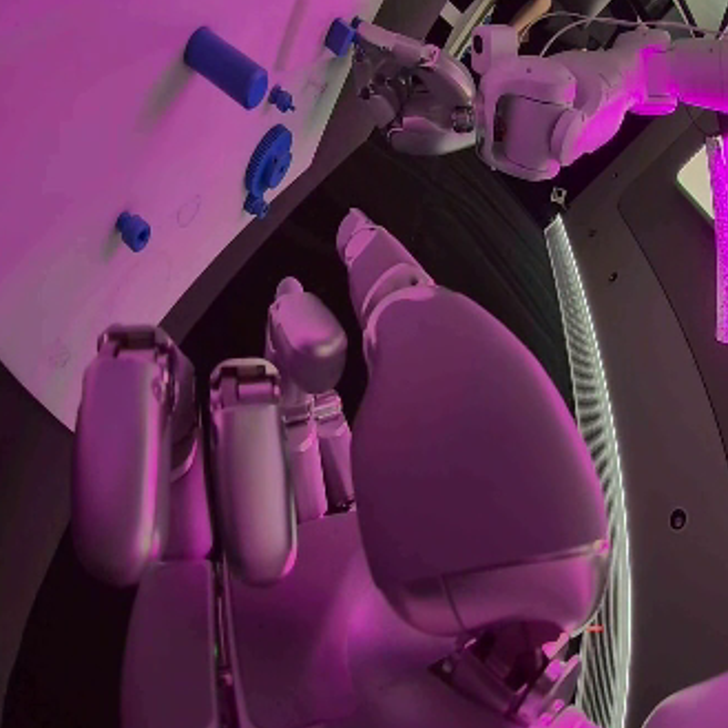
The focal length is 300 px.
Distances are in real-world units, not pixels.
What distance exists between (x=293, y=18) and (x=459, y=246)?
1.350 m

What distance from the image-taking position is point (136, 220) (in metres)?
0.110

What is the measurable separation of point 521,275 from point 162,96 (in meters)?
1.891

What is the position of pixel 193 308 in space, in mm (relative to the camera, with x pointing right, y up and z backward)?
(-198, 49, -311)

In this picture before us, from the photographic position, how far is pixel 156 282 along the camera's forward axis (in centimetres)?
18.8

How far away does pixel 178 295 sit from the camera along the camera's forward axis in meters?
0.242

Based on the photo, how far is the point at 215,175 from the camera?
0.186 m

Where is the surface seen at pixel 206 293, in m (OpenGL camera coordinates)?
(-0.193, 0.067, -0.331)

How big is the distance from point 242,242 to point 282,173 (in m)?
0.124

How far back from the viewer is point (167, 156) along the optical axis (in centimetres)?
11.9

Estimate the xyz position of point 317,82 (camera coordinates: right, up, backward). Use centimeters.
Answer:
(-5.0, 22.8, -24.6)

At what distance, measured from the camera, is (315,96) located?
0.263 metres

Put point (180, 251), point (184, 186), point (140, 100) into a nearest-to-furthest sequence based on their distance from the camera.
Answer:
point (140, 100)
point (184, 186)
point (180, 251)

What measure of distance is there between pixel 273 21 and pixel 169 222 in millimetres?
122

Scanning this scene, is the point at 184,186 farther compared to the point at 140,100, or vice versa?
the point at 184,186

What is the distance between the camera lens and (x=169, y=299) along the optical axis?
0.745ft

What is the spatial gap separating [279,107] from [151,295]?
0.503 feet

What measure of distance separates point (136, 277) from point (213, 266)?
160mm

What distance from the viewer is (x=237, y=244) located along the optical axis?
1.127ft

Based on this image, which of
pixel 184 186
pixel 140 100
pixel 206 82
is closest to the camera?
pixel 140 100

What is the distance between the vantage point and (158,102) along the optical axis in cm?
9.0

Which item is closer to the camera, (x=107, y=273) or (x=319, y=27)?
(x=107, y=273)
